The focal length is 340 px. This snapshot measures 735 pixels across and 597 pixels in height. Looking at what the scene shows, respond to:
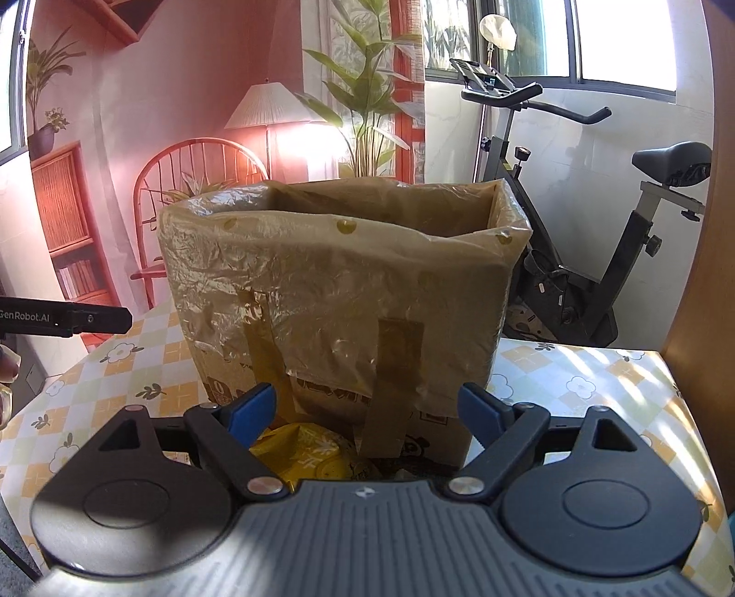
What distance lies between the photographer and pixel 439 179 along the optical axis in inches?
56.08

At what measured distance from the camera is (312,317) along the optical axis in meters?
0.226

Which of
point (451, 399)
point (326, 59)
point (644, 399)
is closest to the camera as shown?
point (451, 399)

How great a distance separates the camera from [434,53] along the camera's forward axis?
1.300 metres

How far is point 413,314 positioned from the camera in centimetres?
19.6

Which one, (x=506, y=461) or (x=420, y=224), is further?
(x=420, y=224)

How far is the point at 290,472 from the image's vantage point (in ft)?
0.669

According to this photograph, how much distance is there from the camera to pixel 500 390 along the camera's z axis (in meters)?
0.370

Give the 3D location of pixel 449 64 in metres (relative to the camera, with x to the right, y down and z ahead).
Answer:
(0.404, -1.140, 1.319)

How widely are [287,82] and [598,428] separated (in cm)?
98.0

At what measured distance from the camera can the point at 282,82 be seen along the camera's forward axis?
2.519 ft

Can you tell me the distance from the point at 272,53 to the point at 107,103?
0.471m

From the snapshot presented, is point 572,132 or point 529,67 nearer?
point 572,132

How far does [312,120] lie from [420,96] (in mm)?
357

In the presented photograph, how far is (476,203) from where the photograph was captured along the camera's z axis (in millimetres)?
330

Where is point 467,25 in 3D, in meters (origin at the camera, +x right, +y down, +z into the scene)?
(0.525, -1.417, 1.264)

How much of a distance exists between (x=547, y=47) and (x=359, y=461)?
5.631ft

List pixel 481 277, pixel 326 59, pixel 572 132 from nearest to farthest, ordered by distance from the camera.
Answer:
pixel 481 277 → pixel 326 59 → pixel 572 132

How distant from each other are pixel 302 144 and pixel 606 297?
95.5 centimetres

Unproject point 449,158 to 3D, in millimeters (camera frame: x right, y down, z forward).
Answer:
(377, -640, 1399)

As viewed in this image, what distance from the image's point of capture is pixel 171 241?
25.8cm

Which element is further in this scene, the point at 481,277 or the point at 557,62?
the point at 557,62

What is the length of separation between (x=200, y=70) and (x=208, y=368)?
2.623 feet
